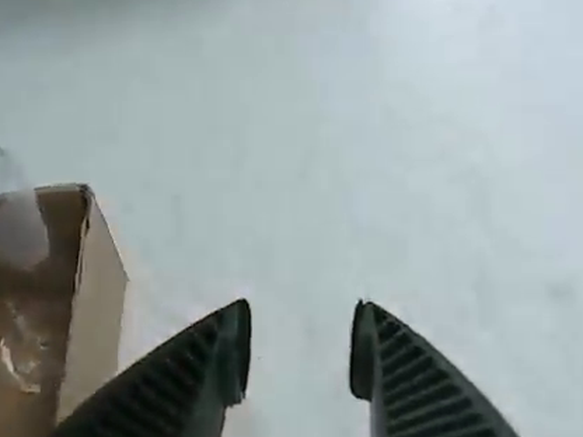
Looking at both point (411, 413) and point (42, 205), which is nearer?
point (411, 413)

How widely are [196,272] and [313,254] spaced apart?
45mm

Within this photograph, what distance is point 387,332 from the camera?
12.8 cm

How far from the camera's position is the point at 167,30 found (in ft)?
1.131

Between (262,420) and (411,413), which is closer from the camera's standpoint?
(411,413)

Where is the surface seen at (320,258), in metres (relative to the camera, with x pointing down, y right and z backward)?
(0.015, 0.011, -0.241)

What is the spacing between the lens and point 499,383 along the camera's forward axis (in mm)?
207

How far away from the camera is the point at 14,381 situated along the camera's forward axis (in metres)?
0.218

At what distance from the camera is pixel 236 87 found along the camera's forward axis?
30.9cm

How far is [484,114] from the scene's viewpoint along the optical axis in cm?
28.0

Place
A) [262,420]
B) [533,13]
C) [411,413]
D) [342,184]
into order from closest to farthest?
[411,413]
[262,420]
[342,184]
[533,13]

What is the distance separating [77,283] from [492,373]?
0.444 ft

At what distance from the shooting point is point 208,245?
249 millimetres

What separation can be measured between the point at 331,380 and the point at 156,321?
0.068 meters

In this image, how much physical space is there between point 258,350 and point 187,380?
11.2cm

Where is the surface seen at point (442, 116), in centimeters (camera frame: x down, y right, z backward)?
(-4.5, 6.7, -28.1)

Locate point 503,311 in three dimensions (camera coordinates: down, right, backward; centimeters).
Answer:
(3.3, 7.4, -22.1)

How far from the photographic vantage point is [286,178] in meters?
0.268

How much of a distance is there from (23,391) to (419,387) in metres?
0.160

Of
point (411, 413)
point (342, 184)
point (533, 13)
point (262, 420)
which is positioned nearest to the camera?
point (411, 413)

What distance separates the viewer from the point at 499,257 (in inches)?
9.23

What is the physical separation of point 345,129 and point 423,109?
3.7cm

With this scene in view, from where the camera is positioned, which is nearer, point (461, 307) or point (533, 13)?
point (461, 307)
